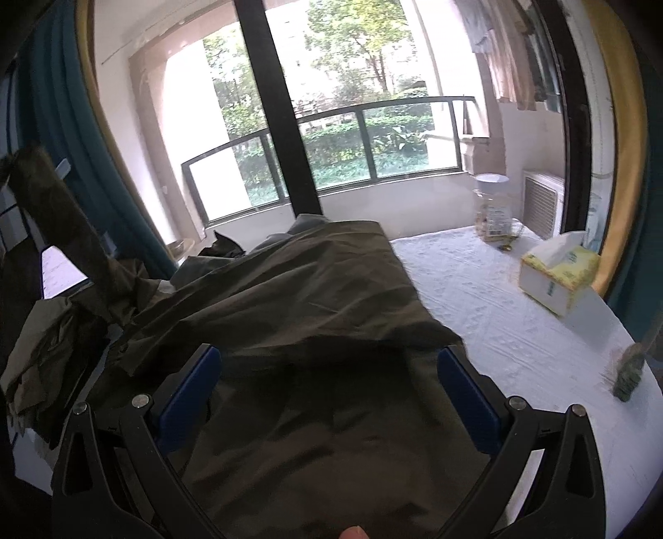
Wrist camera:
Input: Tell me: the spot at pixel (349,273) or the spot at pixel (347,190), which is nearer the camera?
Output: the spot at pixel (349,273)
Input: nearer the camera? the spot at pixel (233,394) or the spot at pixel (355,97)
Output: the spot at pixel (233,394)
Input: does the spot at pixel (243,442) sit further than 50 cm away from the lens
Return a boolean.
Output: false
